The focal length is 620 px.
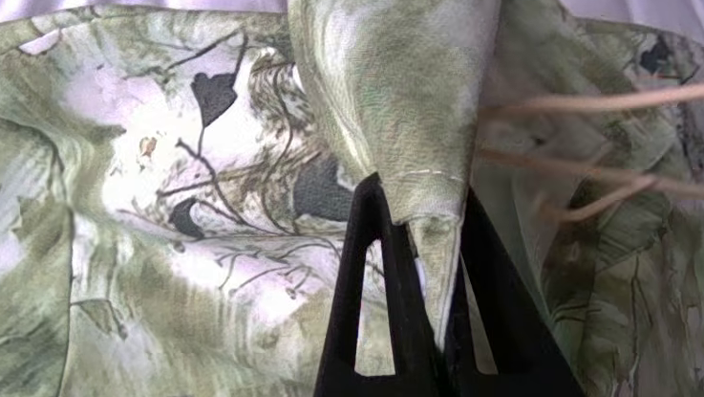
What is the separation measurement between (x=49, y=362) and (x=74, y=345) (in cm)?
1.1

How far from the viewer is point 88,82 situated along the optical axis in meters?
0.288

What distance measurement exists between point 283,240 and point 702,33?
1.202 feet

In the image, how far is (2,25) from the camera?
11.15 inches

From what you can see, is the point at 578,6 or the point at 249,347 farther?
the point at 578,6

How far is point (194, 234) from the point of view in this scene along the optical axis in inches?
11.43

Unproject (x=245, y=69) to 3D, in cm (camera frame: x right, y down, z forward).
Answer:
(-5.3, -6.3, 30.8)

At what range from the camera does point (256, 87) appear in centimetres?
30.8

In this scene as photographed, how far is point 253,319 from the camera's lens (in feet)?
0.930

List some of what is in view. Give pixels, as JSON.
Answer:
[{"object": "fabric", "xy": [395, 54]}]

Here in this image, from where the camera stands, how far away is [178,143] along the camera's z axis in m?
0.297

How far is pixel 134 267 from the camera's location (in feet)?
0.899

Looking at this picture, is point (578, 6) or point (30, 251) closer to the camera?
point (30, 251)

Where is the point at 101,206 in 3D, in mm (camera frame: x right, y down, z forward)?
(-113, 4, 280)

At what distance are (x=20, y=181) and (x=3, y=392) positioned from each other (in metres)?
0.087

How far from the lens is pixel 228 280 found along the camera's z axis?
283mm

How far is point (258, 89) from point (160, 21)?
0.184ft
